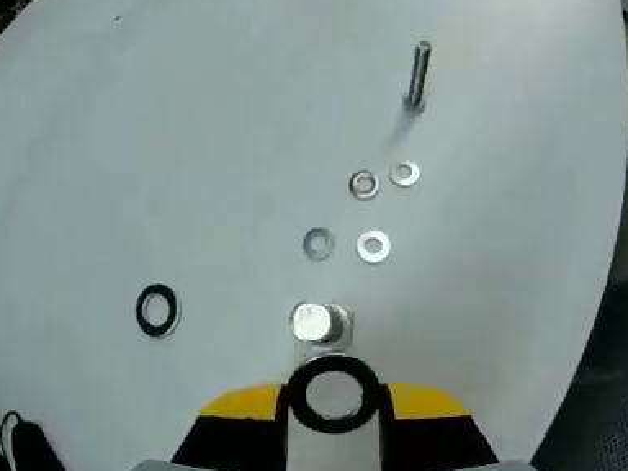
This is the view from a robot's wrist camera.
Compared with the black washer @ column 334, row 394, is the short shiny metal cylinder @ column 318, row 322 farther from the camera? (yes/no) no
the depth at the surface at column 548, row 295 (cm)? 18.4 centimetres
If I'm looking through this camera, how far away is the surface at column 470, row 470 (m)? 0.054 metres
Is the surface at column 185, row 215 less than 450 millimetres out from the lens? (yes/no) yes
